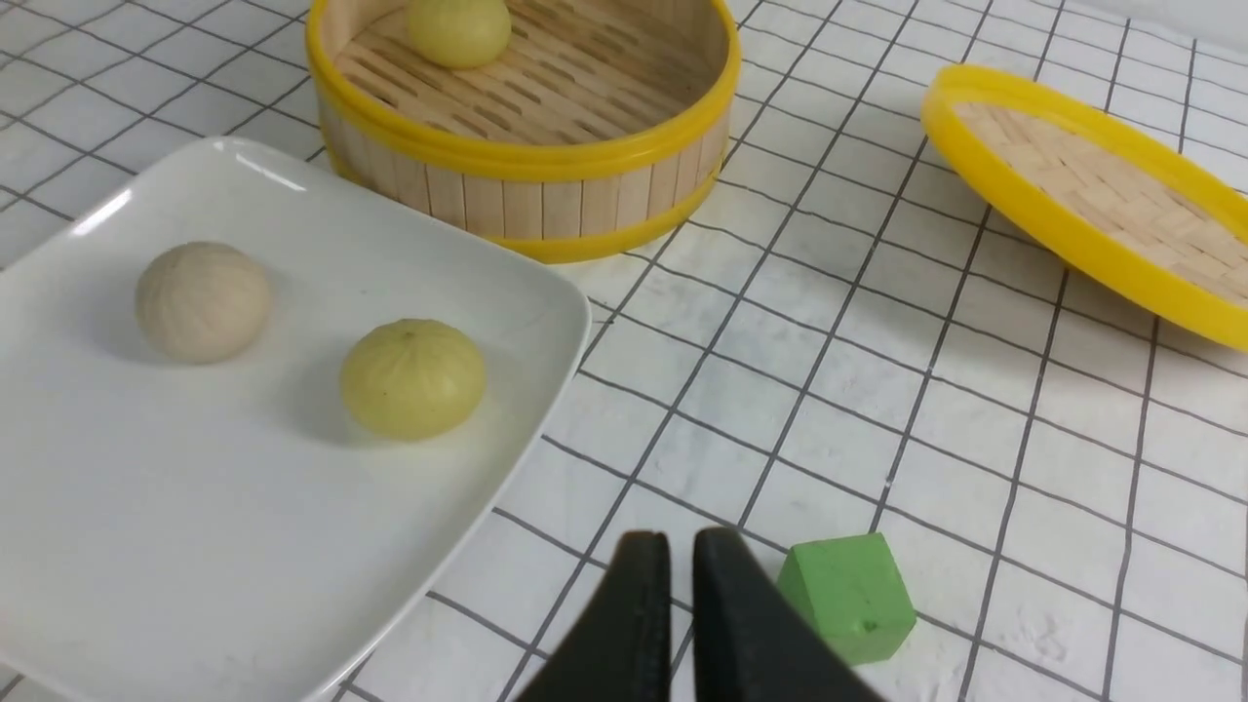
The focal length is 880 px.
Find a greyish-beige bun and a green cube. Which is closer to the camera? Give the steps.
Greyish-beige bun: pixel (203, 299), depth: about 35.4 cm
Green cube: pixel (848, 594), depth: about 30.4 cm
Depths: 30.4 < 35.4
Closer to the camera: green cube
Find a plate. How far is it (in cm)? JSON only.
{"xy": [299, 507], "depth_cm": 33.9}
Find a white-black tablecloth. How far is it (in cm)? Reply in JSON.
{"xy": [877, 370], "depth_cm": 42.1}
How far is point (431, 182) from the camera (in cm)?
41.4
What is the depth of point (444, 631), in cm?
32.1
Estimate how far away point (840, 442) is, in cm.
39.2
